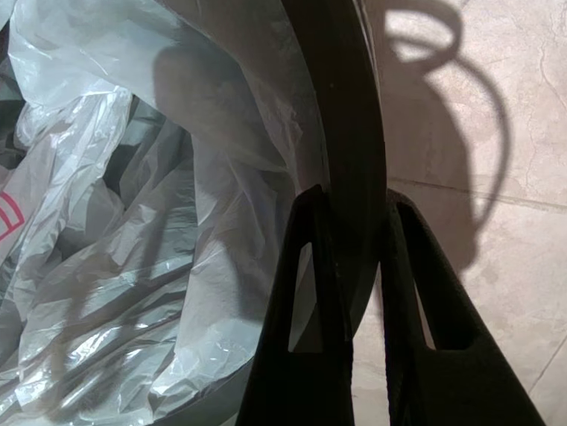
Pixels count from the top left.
- closer: the spot at pixel (94, 195) or the spot at pixel (264, 148): spot at pixel (264, 148)
- closer: the spot at pixel (451, 164) or the spot at pixel (118, 60): spot at pixel (118, 60)
- closer: the spot at pixel (456, 157) or the new bag located at (59, 213): new bag located at (59, 213)
- closer: the spot at pixel (353, 115) or the spot at pixel (77, 185): spot at pixel (353, 115)
- distance from the new bag located at (59, 213) to the spot at pixel (94, 195) (cm): 2.0
